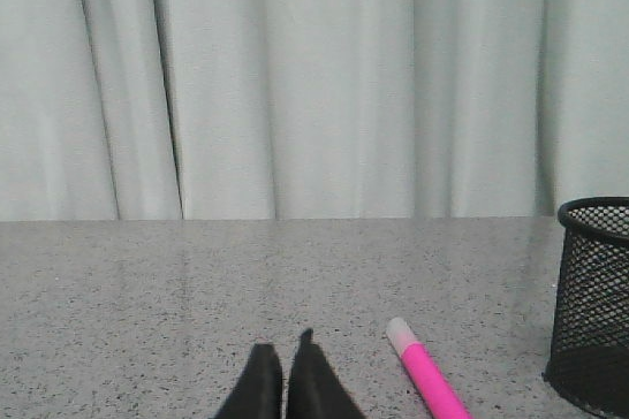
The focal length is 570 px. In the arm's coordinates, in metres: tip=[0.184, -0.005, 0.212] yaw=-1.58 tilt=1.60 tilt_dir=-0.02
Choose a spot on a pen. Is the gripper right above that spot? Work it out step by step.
Pen: at (441, 400)
Going straight down, the gripper lands: below the image
Error right in the image ≈ 0.074 m
Error up in the image ≈ 0.140 m
Image right, in the arm's axes = (cos(yaw), sin(yaw)) = (cos(-1.58), sin(-1.58)) = (-0.009, -1.000)
Image up, in the arm's axes = (-sin(yaw), cos(yaw)) = (1.000, -0.009)
Move = error right × image right + error up × image up = 0.074 × (-0.009, -1.000) + 0.140 × (1.000, -0.009) = (0.139, -0.075) m
New position = tip + move = (0.184, -0.005) + (0.139, -0.075) = (0.323, -0.080) m
Distance to move = √(0.139² + (-0.075)²) = 0.158 m
Lined up (within 0.02 m)? 0.158 ≥ 0.02, so no
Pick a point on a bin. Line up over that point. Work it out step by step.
Bin: at (608, 306)
Going straight down, the gripper lands: below the image
Error right in the image ≈ 0.157 m
Error up in the image ≈ 0.149 m
Image right, in the arm's axes = (cos(yaw), sin(yaw)) = (cos(-1.58), sin(-1.58)) = (-0.009, -1.000)
Image up, in the arm's axes = (-sin(yaw), cos(yaw)) = (1.000, -0.009)
Move = error right × image right + error up × image up = 0.157 × (-0.009, -1.000) + 0.149 × (1.000, -0.009) = (0.148, -0.158) m
New position = tip + move = (0.184, -0.005) + (0.148, -0.158) = (0.332, -0.163) m
Distance to move = √(0.148² + (-0.158)²) = 0.216 m
Lined up before moving (within 0.02 m)? 0.216 ≥ 0.02, so no
